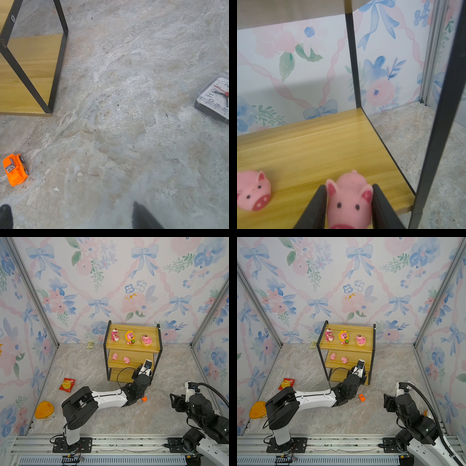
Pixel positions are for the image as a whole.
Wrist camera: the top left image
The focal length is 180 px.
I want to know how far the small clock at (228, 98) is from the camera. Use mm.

300 millimetres.

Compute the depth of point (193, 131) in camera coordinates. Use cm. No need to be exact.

31 centimetres.

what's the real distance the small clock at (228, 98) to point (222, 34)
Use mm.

149 millimetres.

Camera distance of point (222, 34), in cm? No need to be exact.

39 centimetres.

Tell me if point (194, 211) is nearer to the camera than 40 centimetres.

Yep.

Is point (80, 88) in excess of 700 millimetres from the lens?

Nope.

